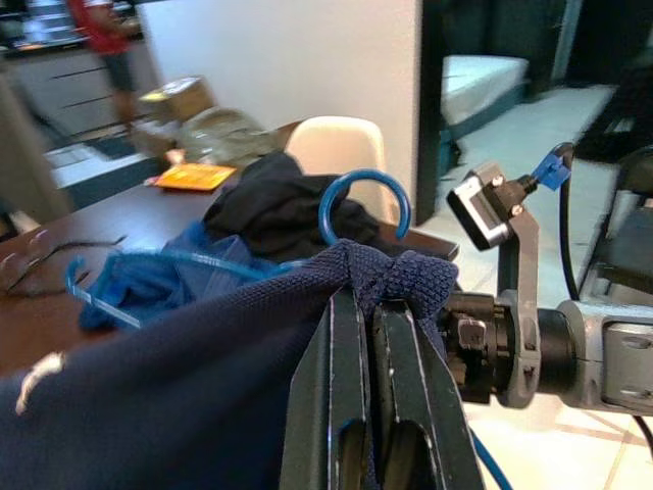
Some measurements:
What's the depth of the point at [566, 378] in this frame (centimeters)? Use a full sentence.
The point at [566, 378] appears at a camera distance of 21.2 cm.
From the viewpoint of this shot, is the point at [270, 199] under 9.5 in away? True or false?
false
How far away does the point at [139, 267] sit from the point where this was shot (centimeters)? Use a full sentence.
Along the camera's viewing axis, the point at [139, 267] is 54.6 cm out.
